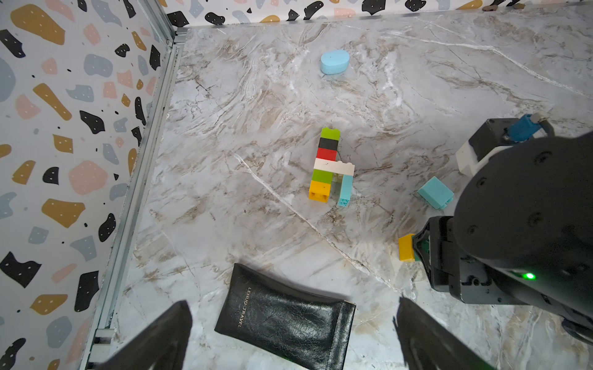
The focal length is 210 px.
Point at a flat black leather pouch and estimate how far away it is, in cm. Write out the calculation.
Location: (285, 326)
Endpoints: (226, 299), (348, 342)
Size in pixels = √((348 − 226)² + (342 − 299)²) = 129 px
True size ≈ 17.2 cm
Depth = focal length × true size ÷ size in pixels = 210 × 17.2 ÷ 129 = 28.0 cm
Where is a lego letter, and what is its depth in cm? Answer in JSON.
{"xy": [329, 166], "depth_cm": 33.7}
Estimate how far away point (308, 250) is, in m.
0.327
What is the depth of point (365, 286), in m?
0.305
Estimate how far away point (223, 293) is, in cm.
31.1
